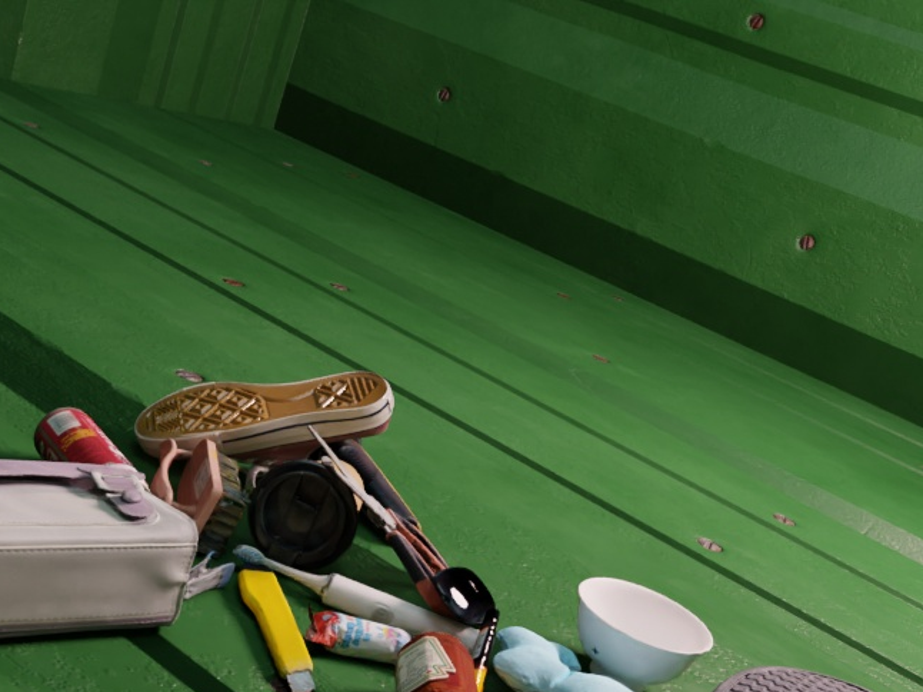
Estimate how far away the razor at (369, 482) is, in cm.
125.7
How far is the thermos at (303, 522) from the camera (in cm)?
112.4
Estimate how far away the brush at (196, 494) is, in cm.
109.9
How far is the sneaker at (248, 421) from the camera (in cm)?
122.7
